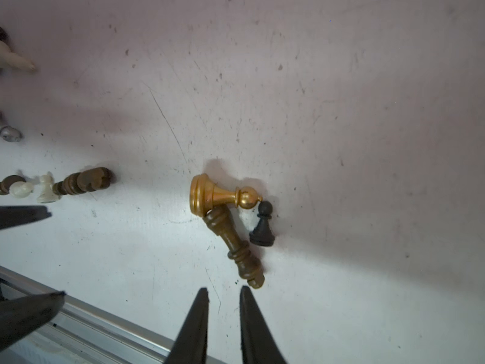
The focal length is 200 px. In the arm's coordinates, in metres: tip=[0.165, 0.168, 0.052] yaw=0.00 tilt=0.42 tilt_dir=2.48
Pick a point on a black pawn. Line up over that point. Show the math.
Black pawn: pixel (260, 237)
Spot straight below the gripper: (247, 252)
Error right in the picture ≈ 0.008 m
Error up in the picture ≈ 0.013 m
Picture right, in the arm's axes = (cos(yaw), sin(yaw)) = (cos(0.00), sin(0.00)) = (1.000, 0.000)
Picture up, in the arm's axes = (-sin(yaw), cos(yaw)) = (0.000, 1.000)
Move = error right × picture right + error up × picture up = 0.008 × (1.000, 0.000) + 0.013 × (0.000, 1.000) = (0.008, 0.013) m
Target = tip + move = (0.165, 0.168) + (0.008, 0.013) = (0.173, 0.181) m
Distance to move = √(0.008² + 0.013²) = 0.015 m
Lined up before moving (within 0.02 m)? 0.015 < 0.02, so yes
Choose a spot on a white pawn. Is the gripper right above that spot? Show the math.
White pawn: pixel (46, 197)
Spot straight below the gripper: (247, 252)
Error right in the picture ≈ -0.189 m
Error up in the picture ≈ 0.015 m
Picture right, in the arm's axes = (cos(yaw), sin(yaw)) = (cos(0.00), sin(0.00)) = (1.000, 0.000)
Picture up, in the arm's axes = (-sin(yaw), cos(yaw)) = (0.000, 1.000)
Move = error right × picture right + error up × picture up = -0.189 × (1.000, 0.000) + 0.015 × (0.000, 1.000) = (-0.189, 0.015) m
Target = tip + move = (0.165, 0.168) + (-0.189, 0.015) = (-0.024, 0.183) m
Distance to move = √((-0.189)² + 0.015²) = 0.190 m
Lined up (within 0.02 m)? 0.190 ≥ 0.02, so no
